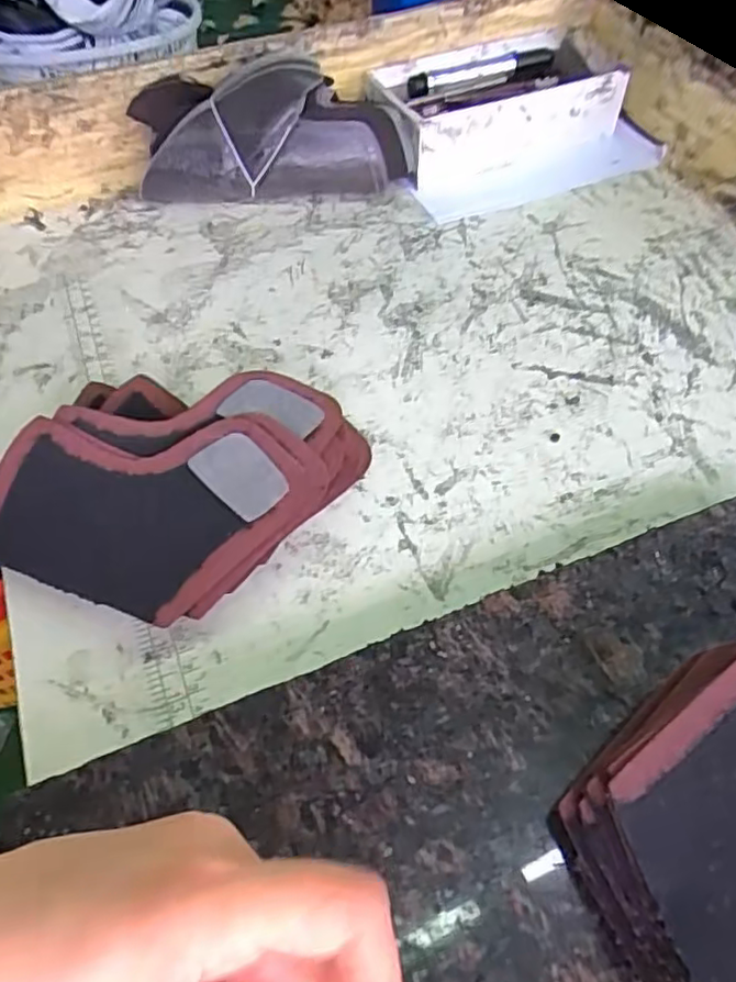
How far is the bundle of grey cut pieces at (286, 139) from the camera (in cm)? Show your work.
Edge pixels: (141, 182), (408, 167)
Actual size ≈ 20.1 cm
Apparent size = √((408 − 141)² + (182 − 167)²) = 267 px
Focal length ≈ 690 px
Depth = focal length × actual size ÷ apparent size = 690 × 20.1 ÷ 267 = 51.9 cm
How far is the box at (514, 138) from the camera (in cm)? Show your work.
Edge pixels: (367, 77), (663, 155)
Actual size ≈ 24.5 cm
Apparent size = √((663 − 367)² + (155 − 77)²) = 306 px
Depth = focal length × actual size ÷ apparent size = 690 × 24.5 ÷ 306 = 55.2 cm
